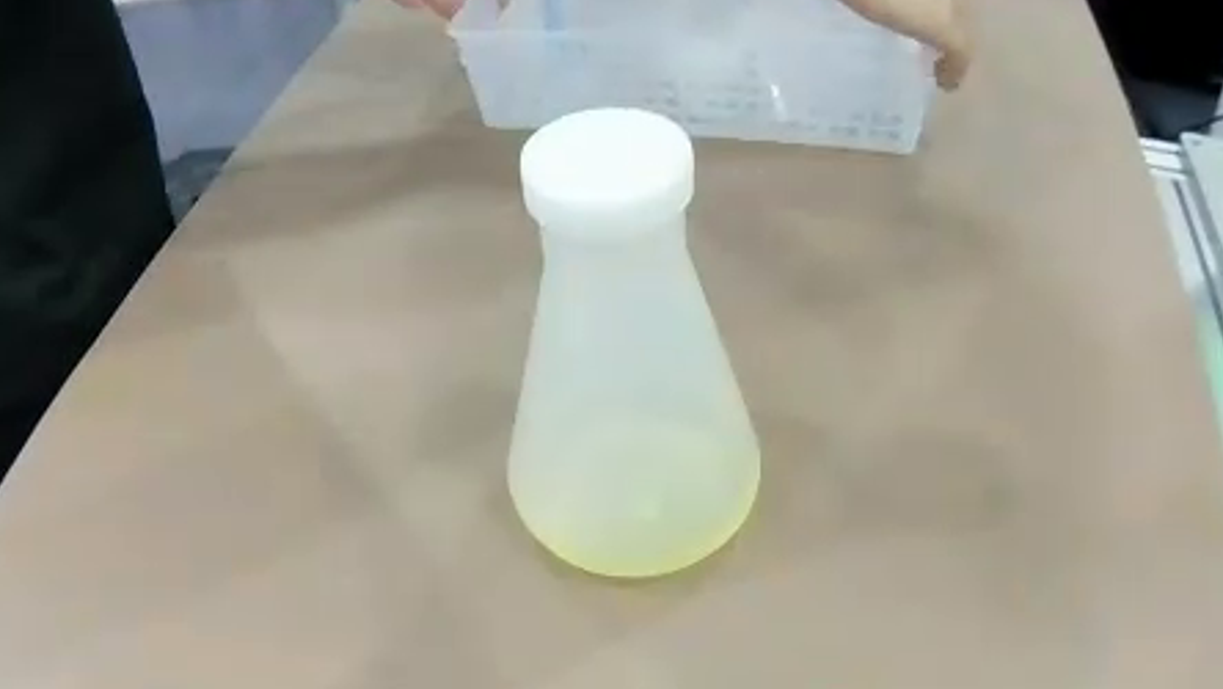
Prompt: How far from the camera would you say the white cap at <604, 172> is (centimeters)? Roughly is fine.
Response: The camera is 28 centimeters from the white cap at <604, 172>.

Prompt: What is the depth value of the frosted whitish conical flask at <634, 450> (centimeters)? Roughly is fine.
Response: 35 centimeters or so.

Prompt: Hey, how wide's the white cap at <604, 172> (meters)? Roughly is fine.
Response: I'd estimate 0.05 meters.

